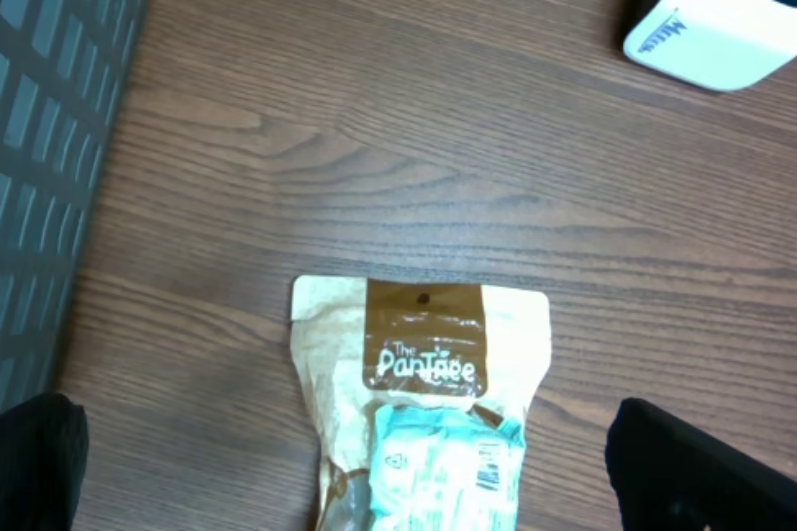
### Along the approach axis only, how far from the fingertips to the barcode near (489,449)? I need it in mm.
In the pointing direction, the distance still to close between the jaws and the barcode near (489,449) is 125 mm.

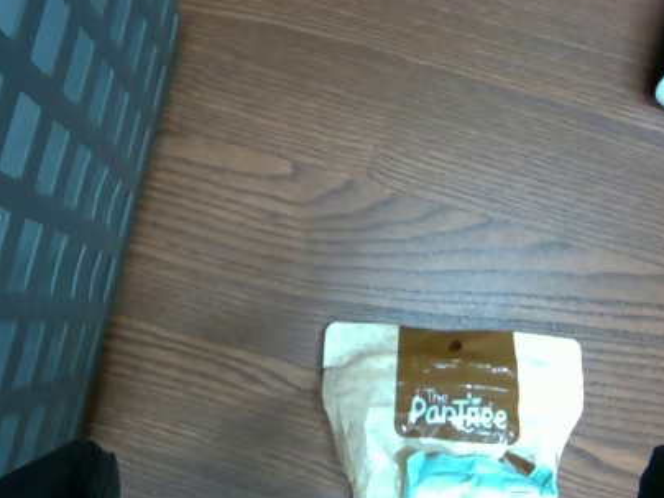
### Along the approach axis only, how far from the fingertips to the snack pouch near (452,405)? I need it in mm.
In the pointing direction, the distance still to close between the jaws and the snack pouch near (452,405) is 166 mm.

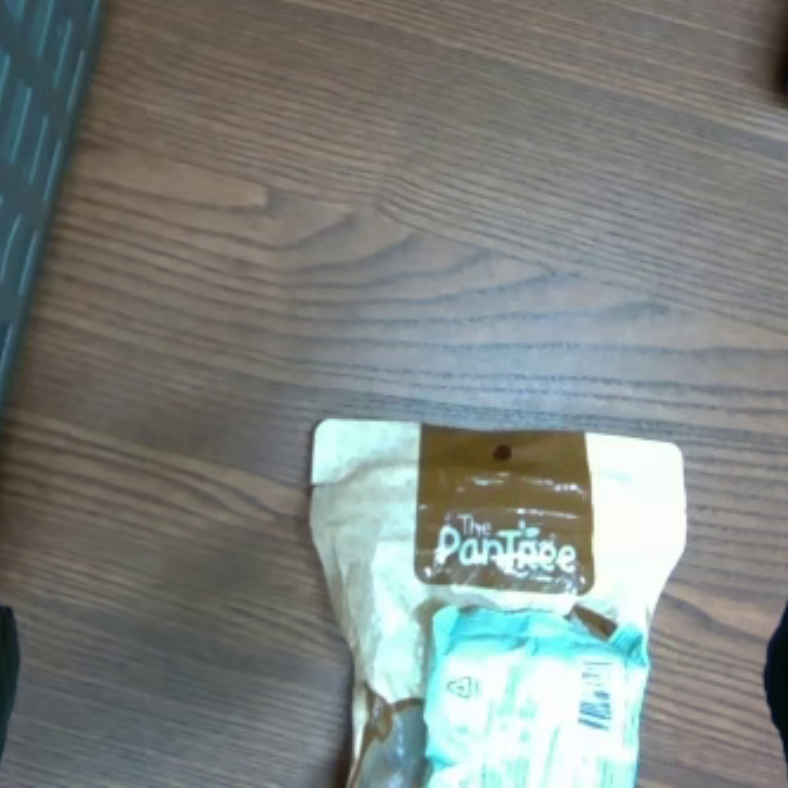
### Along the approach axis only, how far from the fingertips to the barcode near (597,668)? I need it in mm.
In the pointing direction, the distance still to close between the jaws and the barcode near (597,668) is 126 mm.

